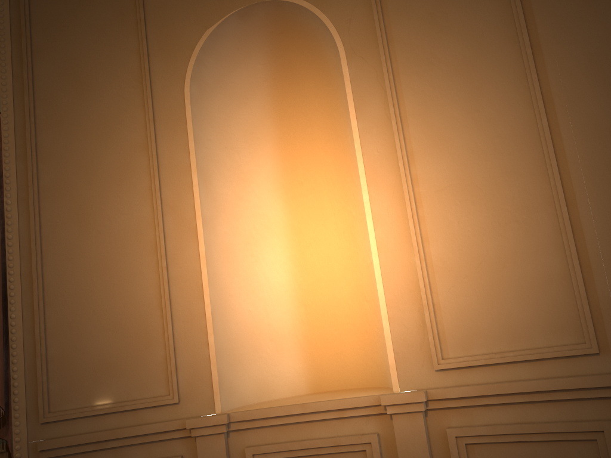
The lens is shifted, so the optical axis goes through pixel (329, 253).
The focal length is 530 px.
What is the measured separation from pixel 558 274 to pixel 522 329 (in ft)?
0.93

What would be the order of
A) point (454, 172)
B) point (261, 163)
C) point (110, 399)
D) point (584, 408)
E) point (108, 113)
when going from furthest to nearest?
point (261, 163) > point (108, 113) > point (110, 399) > point (454, 172) > point (584, 408)

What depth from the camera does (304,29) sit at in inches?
125

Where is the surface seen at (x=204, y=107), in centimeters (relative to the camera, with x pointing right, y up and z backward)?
(-75, 87, -317)

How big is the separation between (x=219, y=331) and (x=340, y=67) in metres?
1.65

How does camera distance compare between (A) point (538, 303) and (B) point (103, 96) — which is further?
(B) point (103, 96)

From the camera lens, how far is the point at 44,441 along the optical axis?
2642mm

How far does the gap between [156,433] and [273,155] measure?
5.78 feet

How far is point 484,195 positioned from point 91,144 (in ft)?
7.10

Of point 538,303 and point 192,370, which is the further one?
point 192,370

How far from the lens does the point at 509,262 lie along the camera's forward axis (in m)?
2.37

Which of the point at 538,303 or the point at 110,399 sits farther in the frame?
the point at 110,399

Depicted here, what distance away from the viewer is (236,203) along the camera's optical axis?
126 inches

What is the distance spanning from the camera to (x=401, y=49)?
271 cm

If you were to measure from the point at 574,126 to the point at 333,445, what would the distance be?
72.0 inches

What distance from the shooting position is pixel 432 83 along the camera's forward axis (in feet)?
8.60

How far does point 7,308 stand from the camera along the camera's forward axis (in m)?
2.80

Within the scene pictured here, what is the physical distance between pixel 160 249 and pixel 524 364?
76.0 inches

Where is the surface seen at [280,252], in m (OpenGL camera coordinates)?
(-0.30, 0.01, -3.26)

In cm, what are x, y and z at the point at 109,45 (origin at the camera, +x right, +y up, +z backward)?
(-129, 122, -311)

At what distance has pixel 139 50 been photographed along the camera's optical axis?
3101 mm

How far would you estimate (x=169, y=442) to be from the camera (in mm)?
2730

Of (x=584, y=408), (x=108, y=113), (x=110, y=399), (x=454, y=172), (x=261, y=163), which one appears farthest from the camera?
(x=261, y=163)
